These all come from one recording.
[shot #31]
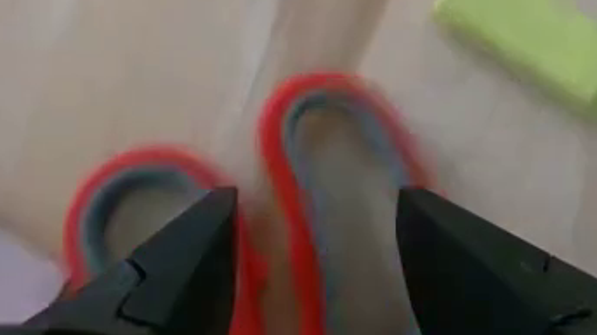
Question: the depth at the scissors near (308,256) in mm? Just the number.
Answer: 125

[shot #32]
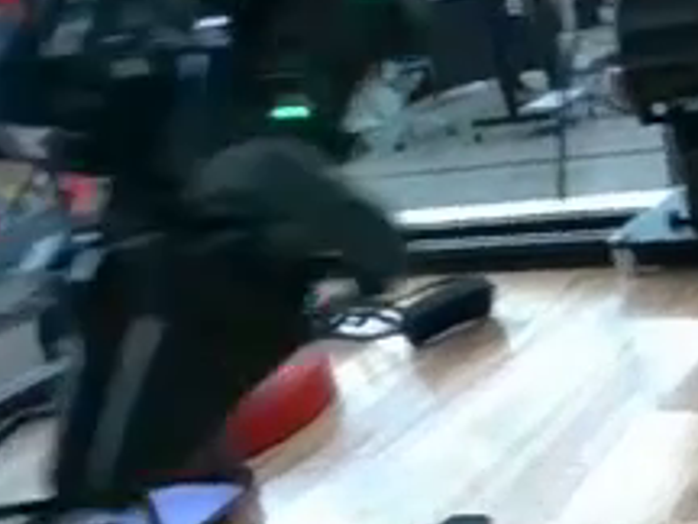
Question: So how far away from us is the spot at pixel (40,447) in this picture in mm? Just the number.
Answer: 644

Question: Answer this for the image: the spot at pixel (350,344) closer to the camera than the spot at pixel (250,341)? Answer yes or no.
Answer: No.

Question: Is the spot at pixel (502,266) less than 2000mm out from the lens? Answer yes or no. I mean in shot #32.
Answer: Yes.

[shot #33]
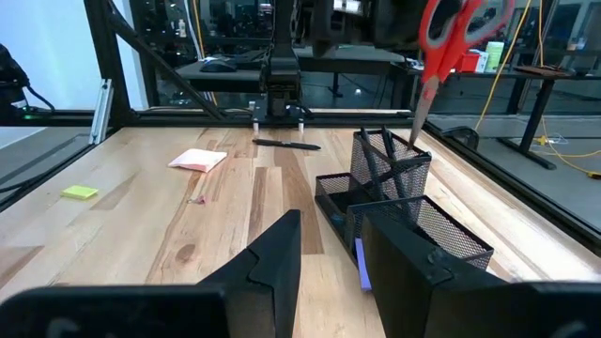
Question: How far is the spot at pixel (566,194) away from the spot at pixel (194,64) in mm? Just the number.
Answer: 2793

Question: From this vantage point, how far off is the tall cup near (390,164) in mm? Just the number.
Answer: 355

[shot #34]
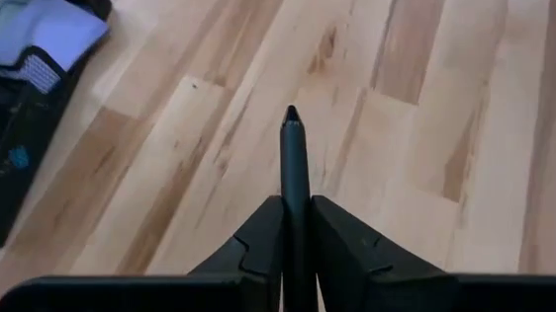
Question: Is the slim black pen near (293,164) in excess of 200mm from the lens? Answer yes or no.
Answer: No.

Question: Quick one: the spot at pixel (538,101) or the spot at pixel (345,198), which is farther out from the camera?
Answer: spot at pixel (538,101)

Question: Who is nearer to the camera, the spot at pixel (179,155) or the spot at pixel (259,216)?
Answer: spot at pixel (259,216)

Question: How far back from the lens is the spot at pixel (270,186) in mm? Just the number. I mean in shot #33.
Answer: 481

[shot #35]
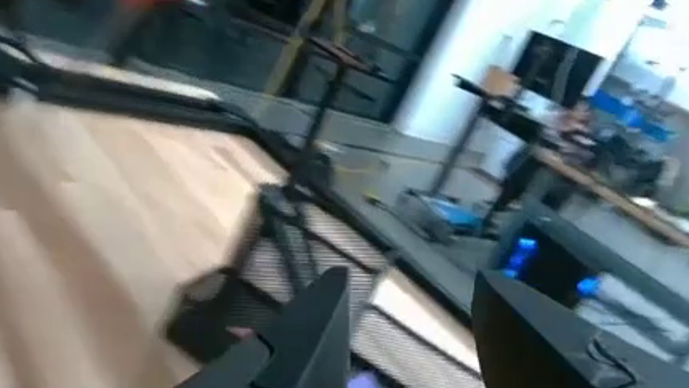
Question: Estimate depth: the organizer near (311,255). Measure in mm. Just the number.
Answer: 380

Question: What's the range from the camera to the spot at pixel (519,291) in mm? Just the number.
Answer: 89

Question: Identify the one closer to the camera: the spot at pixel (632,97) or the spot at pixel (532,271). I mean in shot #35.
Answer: spot at pixel (532,271)

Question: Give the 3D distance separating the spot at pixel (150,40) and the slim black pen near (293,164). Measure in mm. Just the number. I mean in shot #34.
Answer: 211

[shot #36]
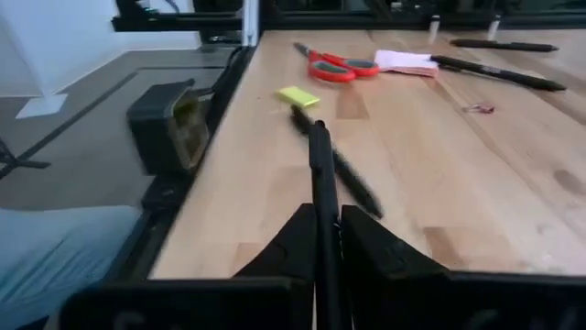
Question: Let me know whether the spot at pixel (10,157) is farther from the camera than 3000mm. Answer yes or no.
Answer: No.

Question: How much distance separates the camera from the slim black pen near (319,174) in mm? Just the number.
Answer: 116

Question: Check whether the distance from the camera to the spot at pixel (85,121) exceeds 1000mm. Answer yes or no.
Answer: Yes.

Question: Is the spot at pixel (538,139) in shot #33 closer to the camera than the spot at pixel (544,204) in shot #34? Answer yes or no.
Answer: No.

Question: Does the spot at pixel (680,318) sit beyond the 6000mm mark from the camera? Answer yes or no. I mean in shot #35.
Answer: No.

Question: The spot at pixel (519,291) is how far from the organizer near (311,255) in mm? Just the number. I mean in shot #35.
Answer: 297

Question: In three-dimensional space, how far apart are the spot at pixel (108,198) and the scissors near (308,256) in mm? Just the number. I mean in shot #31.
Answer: 46

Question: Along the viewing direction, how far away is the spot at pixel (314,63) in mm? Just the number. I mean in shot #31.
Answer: 136

